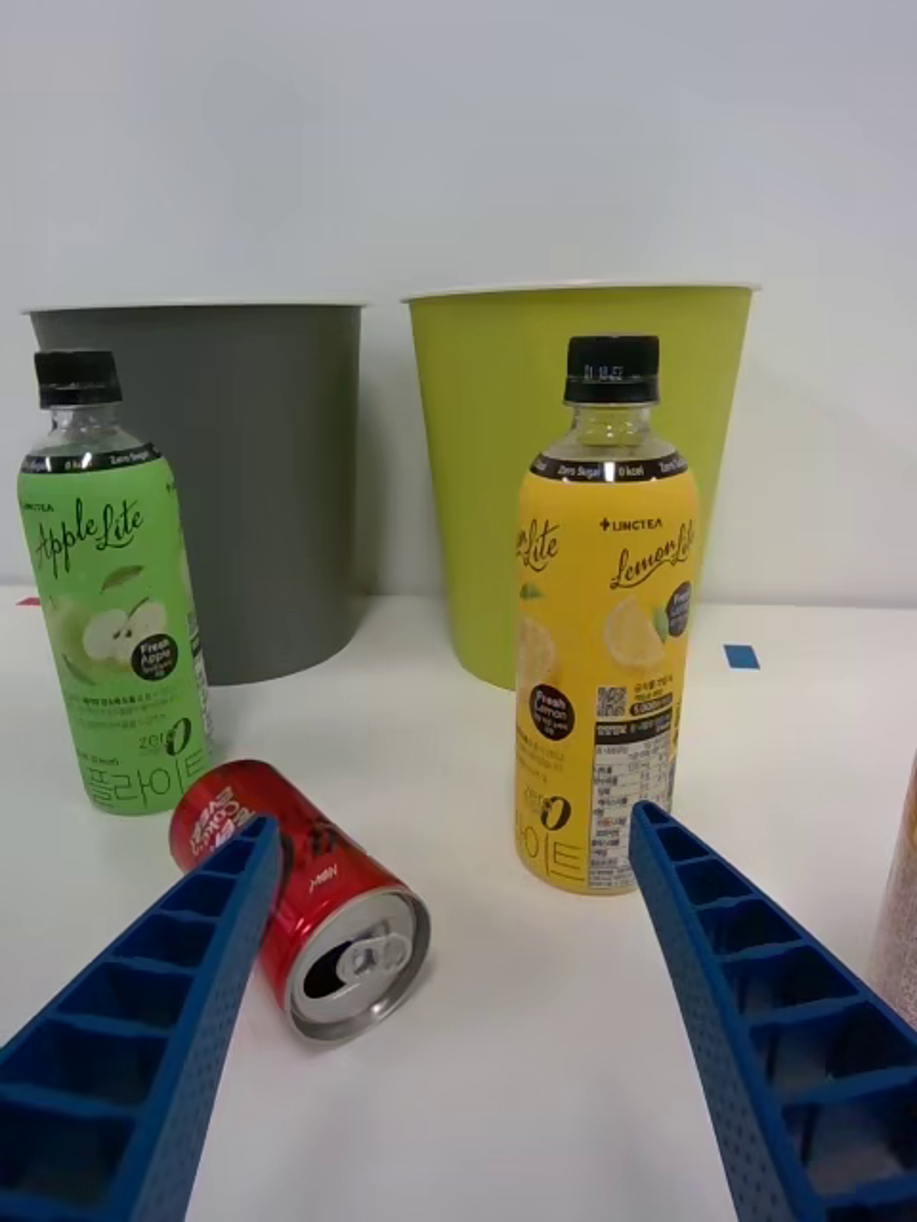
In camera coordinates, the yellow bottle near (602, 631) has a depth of 25.2 cm.
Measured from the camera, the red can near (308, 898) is 22.5 cm away.
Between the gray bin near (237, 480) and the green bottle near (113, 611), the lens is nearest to the green bottle.
